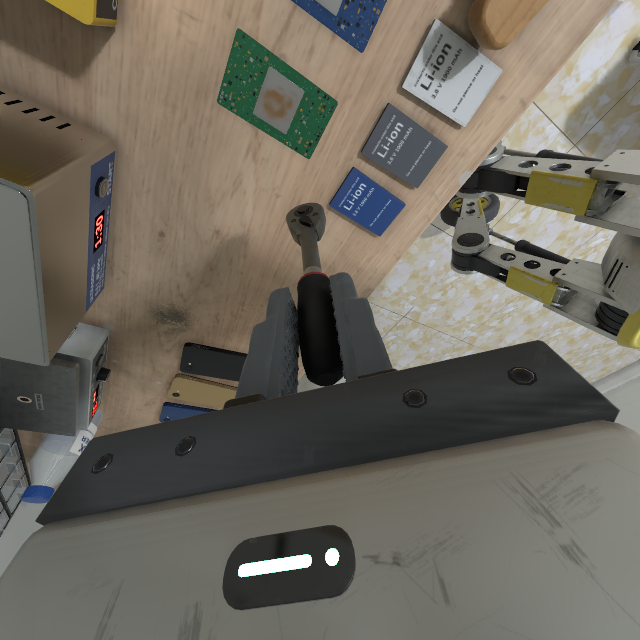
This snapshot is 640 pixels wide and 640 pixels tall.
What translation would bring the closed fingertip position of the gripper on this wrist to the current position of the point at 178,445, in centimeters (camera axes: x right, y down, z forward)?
(-2.8, 4.0, -8.8)

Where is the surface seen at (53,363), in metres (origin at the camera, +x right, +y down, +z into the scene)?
(-0.322, 0.053, 0.349)

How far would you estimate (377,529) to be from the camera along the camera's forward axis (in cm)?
4.1

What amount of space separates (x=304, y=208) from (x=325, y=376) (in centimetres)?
15.1

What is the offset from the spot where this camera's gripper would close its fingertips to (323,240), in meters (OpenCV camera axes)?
(0.007, -0.082, 0.189)

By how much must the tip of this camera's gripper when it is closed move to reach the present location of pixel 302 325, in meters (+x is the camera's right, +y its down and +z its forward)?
(-0.005, 0.015, -0.015)

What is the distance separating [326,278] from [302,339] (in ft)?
0.15

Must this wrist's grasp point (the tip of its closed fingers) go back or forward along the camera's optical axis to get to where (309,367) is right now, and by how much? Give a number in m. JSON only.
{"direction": "back", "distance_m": 0.029}

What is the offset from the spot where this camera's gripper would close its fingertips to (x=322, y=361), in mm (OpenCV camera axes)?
(4, 29, -31)

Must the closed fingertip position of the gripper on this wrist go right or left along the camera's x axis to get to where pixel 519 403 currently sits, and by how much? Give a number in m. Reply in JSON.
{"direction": "right", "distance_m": 0.039}

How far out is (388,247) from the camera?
1.163ft

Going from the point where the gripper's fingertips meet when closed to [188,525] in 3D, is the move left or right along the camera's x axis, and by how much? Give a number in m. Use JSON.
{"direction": "left", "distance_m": 0.019}

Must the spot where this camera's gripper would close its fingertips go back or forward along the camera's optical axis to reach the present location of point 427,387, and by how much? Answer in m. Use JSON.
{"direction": "back", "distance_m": 0.093}

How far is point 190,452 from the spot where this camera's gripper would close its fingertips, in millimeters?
102

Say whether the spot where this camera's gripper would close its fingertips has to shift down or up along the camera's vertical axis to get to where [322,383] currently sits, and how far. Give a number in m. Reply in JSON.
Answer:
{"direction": "down", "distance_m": 0.040}

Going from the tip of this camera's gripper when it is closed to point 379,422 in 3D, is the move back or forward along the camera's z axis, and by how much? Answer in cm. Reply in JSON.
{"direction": "back", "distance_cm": 9.6}

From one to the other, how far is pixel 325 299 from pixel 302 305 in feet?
0.04

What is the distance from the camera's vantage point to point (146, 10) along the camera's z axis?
206mm

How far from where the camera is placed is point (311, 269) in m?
0.17

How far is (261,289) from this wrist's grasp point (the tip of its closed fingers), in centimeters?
24.5
